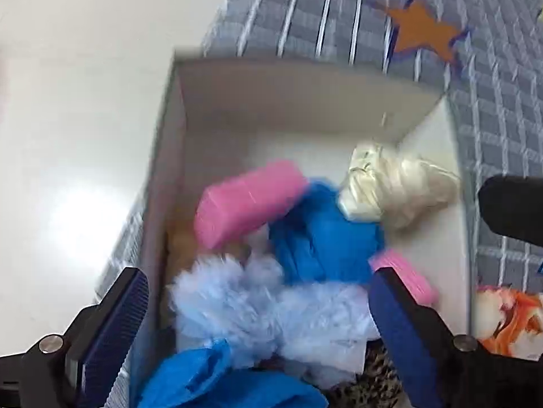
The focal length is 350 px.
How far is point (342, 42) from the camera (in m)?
0.351
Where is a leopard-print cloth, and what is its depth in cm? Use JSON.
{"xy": [356, 405], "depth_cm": 20.0}
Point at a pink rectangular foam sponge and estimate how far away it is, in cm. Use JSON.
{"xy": [239, 205], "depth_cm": 19.9}
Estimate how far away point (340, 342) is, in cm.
18.8
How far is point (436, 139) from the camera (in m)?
0.243
